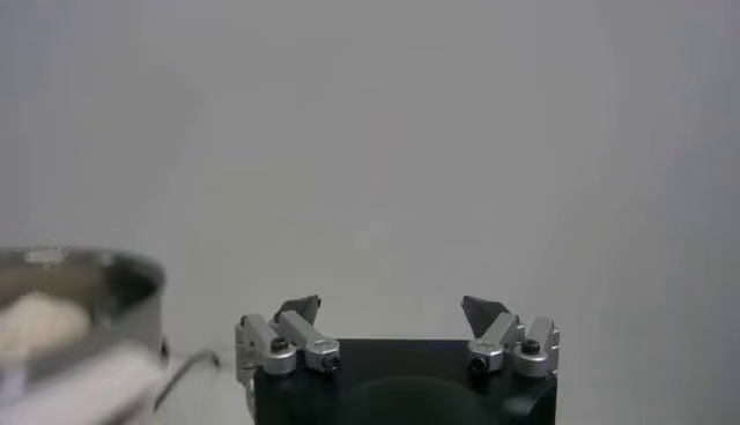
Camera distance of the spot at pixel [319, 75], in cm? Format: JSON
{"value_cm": 49.0}

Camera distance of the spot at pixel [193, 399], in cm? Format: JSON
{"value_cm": 53.4}

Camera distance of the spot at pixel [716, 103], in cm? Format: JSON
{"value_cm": 38.1}

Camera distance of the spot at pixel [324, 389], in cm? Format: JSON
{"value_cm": 13.1}

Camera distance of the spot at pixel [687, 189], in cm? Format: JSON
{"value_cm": 39.6}

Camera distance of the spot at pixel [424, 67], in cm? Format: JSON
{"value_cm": 45.2}

